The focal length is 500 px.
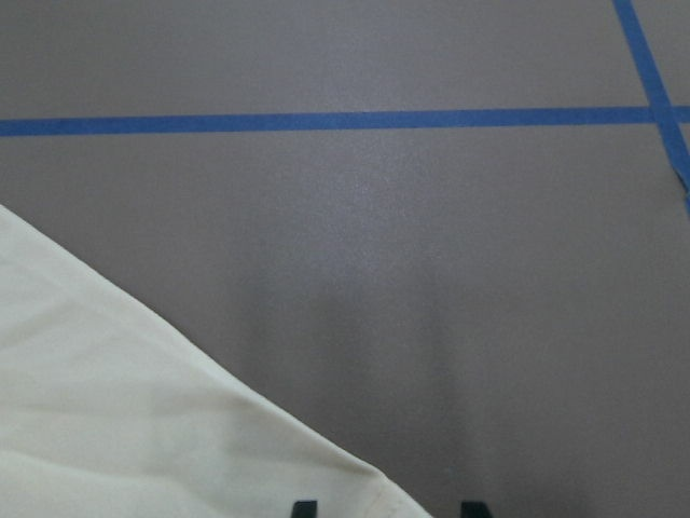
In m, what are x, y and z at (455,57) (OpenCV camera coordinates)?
(0.055, -0.100, 0.250)

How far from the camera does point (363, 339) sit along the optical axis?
18.7cm

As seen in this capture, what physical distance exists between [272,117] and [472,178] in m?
0.097

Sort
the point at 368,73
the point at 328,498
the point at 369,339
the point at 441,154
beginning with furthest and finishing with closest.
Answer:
the point at 368,73 > the point at 441,154 > the point at 369,339 > the point at 328,498

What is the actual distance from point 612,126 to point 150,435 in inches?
9.14

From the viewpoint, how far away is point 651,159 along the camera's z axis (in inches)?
8.67

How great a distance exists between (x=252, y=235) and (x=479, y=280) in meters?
0.094

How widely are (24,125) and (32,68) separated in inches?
1.50

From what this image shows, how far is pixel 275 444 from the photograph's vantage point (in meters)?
0.169

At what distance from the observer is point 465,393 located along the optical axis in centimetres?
17.8

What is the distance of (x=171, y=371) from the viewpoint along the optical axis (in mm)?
180

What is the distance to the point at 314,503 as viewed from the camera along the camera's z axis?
6.32 inches

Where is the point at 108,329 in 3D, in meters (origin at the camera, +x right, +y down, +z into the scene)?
(-0.089, 0.027, 0.187)

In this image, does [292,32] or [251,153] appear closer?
[251,153]

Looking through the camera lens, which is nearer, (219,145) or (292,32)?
(219,145)

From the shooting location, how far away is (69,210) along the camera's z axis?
8.46 inches

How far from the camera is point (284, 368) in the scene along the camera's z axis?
18.3 cm

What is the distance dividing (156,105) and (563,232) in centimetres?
19.4

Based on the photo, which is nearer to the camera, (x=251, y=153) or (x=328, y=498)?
(x=328, y=498)

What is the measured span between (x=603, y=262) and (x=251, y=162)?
15.4 cm

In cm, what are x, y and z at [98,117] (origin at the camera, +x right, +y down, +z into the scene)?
(-11.8, -6.7, 23.8)

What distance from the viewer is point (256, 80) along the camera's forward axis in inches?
9.67

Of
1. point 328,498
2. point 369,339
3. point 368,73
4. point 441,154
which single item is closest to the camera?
point 328,498
